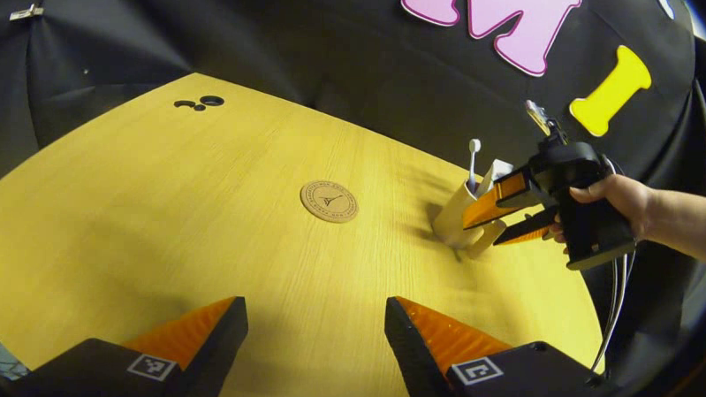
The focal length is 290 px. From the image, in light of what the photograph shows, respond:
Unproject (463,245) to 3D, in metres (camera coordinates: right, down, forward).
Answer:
(0.184, 0.089, 0.439)

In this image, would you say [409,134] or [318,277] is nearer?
[318,277]

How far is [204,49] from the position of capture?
20.08 inches

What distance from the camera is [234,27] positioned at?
47.1 cm

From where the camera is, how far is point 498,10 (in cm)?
38.6

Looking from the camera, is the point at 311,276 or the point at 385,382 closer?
the point at 385,382

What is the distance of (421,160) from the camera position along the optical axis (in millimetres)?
658

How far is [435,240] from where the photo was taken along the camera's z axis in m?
0.440

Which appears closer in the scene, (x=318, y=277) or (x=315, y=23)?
(x=318, y=277)

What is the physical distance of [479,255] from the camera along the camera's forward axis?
43.9 cm

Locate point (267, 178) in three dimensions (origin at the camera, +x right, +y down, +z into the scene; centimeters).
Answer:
(-12.5, -3.3, 39.9)

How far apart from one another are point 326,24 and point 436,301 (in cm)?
58.0

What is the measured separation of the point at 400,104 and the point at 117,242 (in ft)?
1.961

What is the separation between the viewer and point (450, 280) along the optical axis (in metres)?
0.378

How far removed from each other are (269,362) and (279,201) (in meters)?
0.236

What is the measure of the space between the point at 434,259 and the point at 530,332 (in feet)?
0.765

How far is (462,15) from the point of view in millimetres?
413
